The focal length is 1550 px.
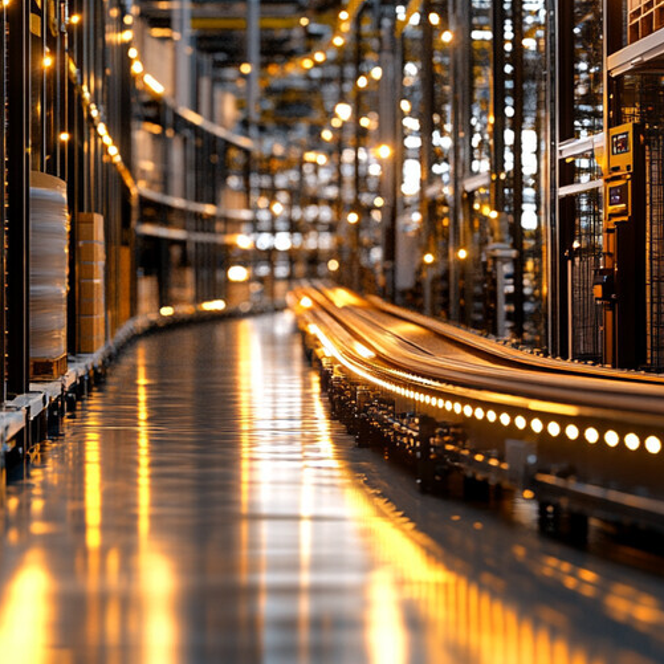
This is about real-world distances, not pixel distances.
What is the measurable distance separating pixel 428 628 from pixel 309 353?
21.1 m

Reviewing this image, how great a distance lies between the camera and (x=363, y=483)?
9547 mm

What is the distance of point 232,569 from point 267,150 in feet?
180

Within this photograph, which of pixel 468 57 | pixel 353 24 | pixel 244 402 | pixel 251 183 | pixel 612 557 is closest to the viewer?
pixel 612 557

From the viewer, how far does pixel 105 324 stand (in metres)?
21.0

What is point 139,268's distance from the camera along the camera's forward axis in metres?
36.4

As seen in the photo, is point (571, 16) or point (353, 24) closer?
point (571, 16)

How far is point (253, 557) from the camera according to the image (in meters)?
6.66

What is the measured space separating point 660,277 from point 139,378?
24.4ft

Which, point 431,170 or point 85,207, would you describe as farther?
point 431,170

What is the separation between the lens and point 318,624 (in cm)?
531

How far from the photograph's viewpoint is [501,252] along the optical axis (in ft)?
72.4

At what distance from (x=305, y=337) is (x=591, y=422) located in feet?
67.4

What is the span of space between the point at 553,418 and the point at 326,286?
31.1m

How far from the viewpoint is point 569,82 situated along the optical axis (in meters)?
18.3

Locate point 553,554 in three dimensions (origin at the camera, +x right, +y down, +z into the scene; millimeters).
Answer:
(983, 990, 6942)

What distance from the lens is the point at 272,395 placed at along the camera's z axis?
17.5 metres

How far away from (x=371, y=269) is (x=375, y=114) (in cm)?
492

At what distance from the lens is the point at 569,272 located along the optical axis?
57.8 ft

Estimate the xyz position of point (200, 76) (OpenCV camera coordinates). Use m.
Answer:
(-4.05, -7.90, 47.76)

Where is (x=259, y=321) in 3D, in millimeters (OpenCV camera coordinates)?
(-2477, -360, 52599)

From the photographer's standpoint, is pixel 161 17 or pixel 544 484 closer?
pixel 544 484

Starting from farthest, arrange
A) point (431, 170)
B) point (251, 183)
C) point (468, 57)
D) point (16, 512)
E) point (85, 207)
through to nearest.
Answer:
point (251, 183), point (431, 170), point (468, 57), point (85, 207), point (16, 512)
